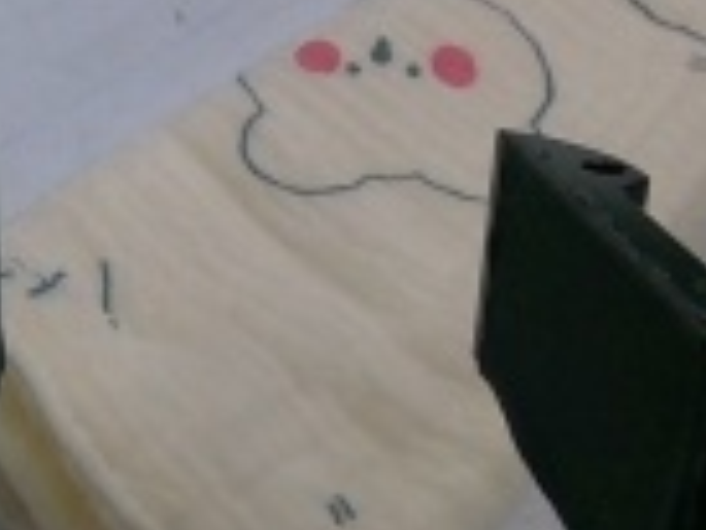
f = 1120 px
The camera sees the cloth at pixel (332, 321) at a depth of 154mm.
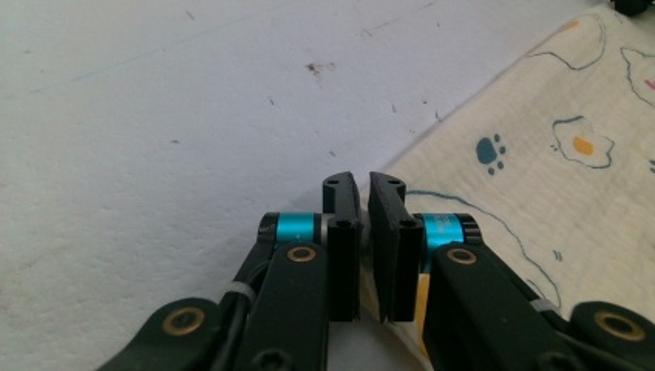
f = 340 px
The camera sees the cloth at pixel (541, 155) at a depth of 149mm.
